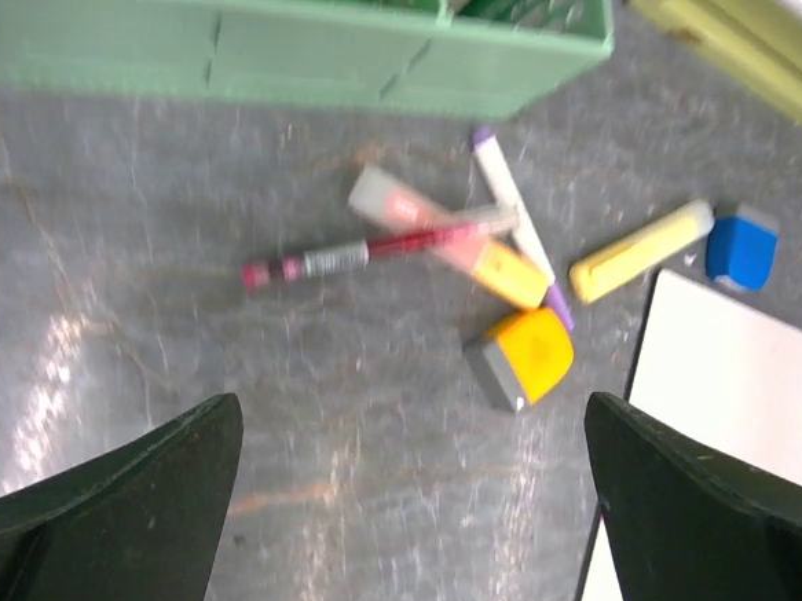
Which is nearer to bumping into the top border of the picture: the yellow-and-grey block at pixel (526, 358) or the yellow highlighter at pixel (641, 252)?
The yellow highlighter.
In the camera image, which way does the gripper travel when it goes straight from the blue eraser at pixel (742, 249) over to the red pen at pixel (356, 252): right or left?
Left.
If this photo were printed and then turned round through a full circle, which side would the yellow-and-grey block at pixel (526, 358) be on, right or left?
Right.
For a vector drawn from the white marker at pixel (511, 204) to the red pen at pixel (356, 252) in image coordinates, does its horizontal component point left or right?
Left.
